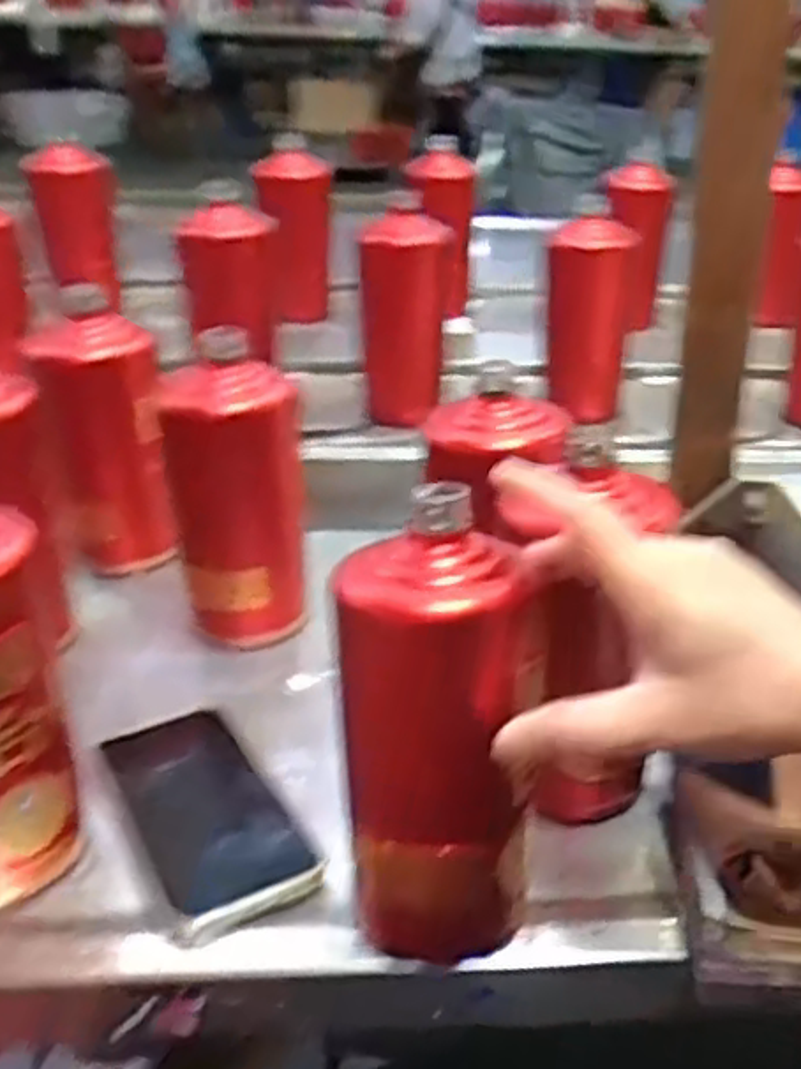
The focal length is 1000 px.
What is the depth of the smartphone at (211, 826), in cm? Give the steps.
Opposite edges: (170, 718), (256, 919)
Physical span parallel to the image plane ≈ 10.8 cm
Span in the image = √((256 - 170)² + (919 - 718)²) = 219 px
Depth = focal length × physical span / span in the image = 1000 × 10.8 / 219 = 49.3 cm
